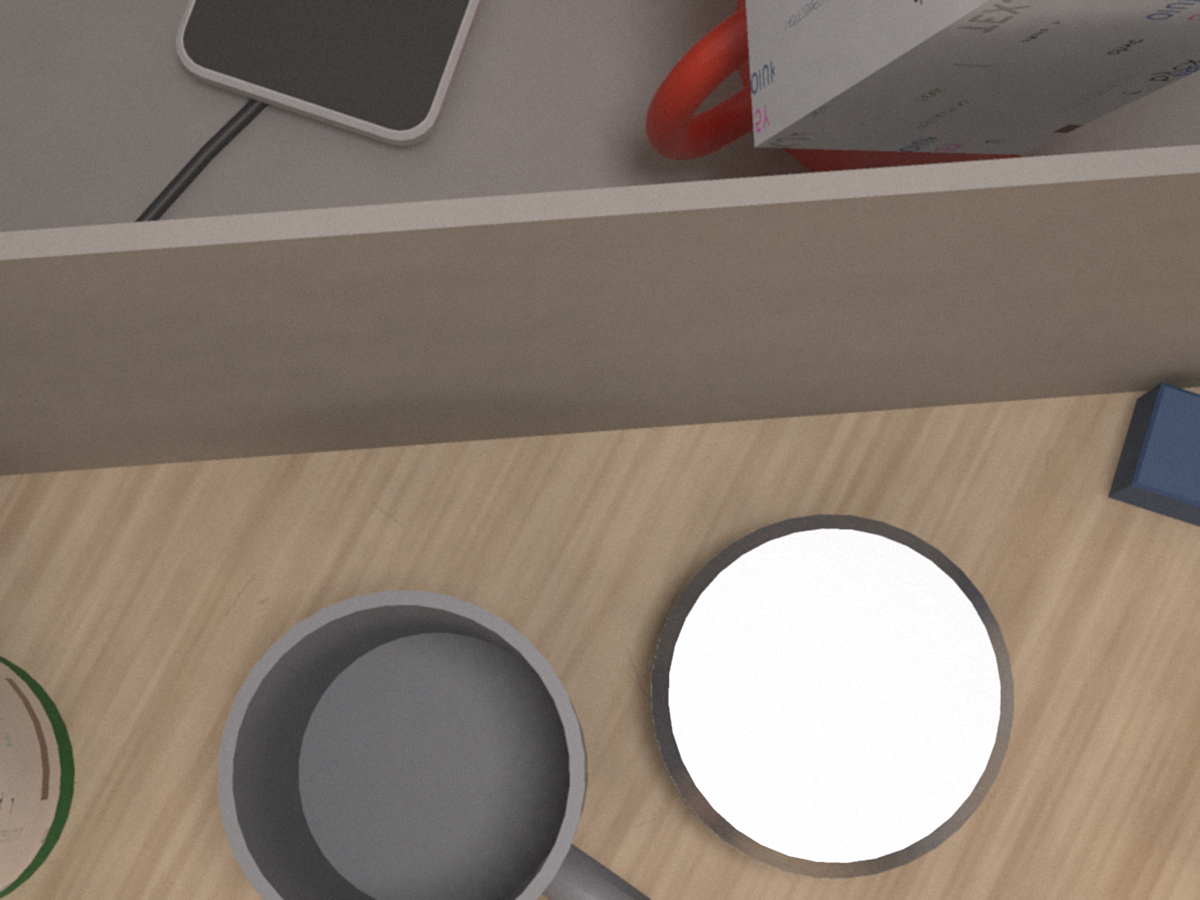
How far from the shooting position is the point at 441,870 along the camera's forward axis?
533mm

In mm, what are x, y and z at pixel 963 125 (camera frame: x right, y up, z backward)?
(70, 62, -420)

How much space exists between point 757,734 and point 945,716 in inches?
1.73

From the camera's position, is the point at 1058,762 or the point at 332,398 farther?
the point at 1058,762

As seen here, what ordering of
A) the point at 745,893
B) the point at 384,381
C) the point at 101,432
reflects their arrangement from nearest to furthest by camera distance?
the point at 384,381 < the point at 101,432 < the point at 745,893

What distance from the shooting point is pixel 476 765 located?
0.537 metres

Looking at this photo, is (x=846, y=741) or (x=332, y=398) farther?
(x=846, y=741)

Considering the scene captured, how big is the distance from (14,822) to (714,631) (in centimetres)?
16.4

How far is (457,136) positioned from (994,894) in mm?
233

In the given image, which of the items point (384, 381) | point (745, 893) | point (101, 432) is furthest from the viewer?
point (745, 893)

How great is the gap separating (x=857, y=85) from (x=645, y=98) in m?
0.181

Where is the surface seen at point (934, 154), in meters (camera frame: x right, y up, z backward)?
(0.079, 0.070, -0.517)

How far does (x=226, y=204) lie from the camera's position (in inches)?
21.97

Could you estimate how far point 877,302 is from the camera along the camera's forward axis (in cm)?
41.7

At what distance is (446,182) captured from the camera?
1.834ft

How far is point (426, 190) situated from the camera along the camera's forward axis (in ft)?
1.833

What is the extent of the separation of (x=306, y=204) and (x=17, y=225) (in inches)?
2.90

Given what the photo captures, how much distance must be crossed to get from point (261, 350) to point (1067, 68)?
15.8cm

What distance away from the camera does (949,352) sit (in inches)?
18.78

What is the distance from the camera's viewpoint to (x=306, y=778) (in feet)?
1.760

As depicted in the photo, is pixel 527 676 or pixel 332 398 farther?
pixel 527 676

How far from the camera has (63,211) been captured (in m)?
0.558

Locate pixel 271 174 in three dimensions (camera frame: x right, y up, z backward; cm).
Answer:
(-8.4, 7.0, -55.9)
